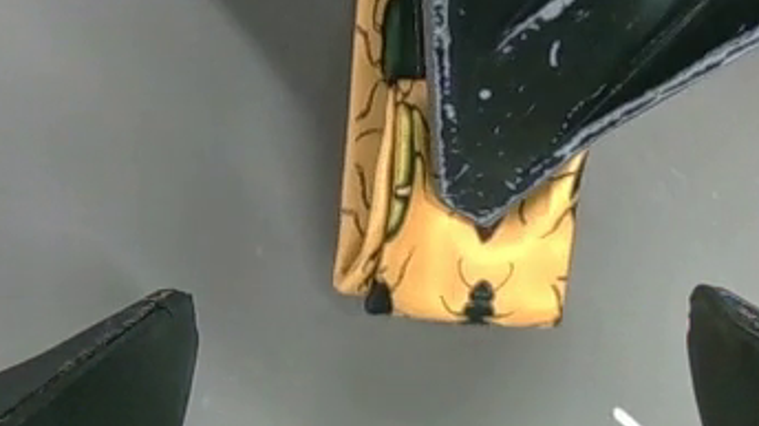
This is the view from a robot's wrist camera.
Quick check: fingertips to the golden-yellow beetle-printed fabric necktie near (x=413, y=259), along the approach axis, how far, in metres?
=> Around 0.019 metres
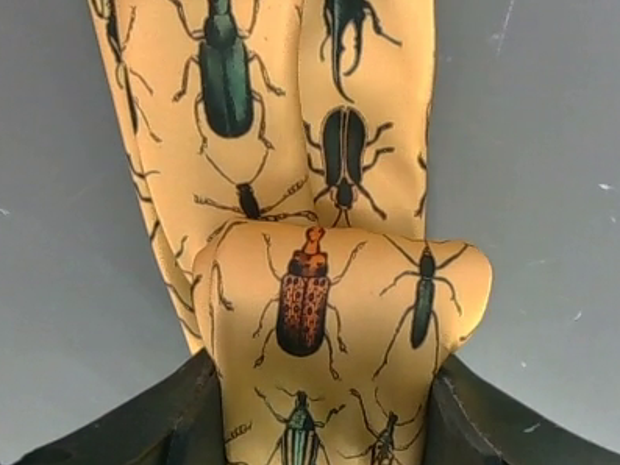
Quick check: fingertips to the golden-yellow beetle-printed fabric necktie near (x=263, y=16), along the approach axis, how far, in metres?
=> Around 0.010 metres
